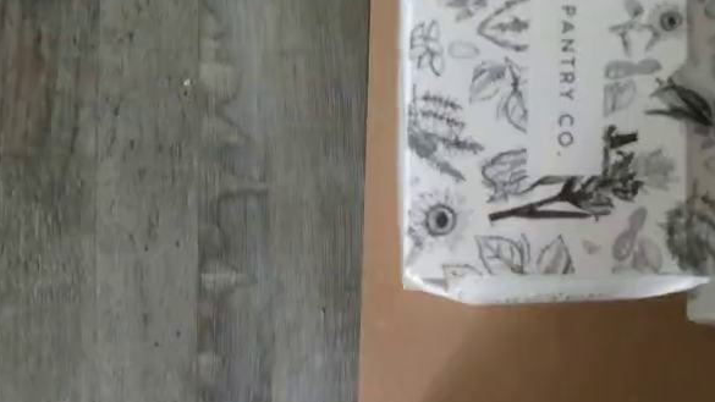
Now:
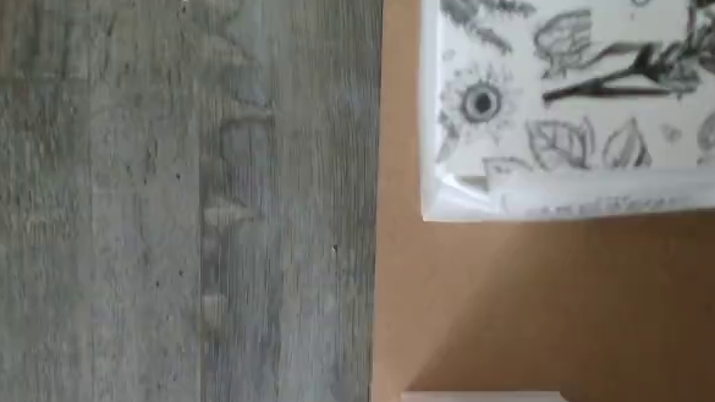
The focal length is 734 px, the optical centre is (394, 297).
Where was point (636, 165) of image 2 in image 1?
[563, 272]
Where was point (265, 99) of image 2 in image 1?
[260, 174]
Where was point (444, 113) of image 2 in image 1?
[411, 226]
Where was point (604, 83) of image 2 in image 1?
[537, 207]
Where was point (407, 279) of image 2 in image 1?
[390, 342]
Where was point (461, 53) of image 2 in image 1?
[424, 179]
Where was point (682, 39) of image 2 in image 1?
[599, 173]
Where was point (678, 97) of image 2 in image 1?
[596, 218]
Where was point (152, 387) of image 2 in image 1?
out of view
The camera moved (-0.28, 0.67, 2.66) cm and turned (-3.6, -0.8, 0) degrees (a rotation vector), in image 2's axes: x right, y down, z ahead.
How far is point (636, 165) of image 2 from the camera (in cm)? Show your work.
Match in image 1: (563, 272)
Lens distortion: small
Without the rotation = (563, 272) rotated by (3.6, 0.8, 0) degrees = (575, 226)
Shift in x = 575 - 636 = -61 px
Pixels from centre = 575 - 394 = 181 px
Depth = (focal length × move right - pixels from centre × move ahead) / shift = (734 × (-0.28) - 181 × 2.66) / (-61) = (-205.52 - 481.46) / (-61) = -686.98 / (-61) = 11.3 cm
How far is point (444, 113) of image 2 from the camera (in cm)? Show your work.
Match in image 1: (411, 226)
Lens distortion: small
Without the rotation = (411, 226) rotated by (3.6, 0.8, 0) degrees = (421, 179)
Shift in y = 179 - 113 = 66 px
Pixels from centre = 179 - 297 = -118 px
Depth = (focal length × move down - pixels from centre × move ahead) / shift = (734 × 0.67 - (-118) × 2.66) / 66 = (491.78 - (-313.88)) / 66 = 805.66 / 66 = 12.2 cm
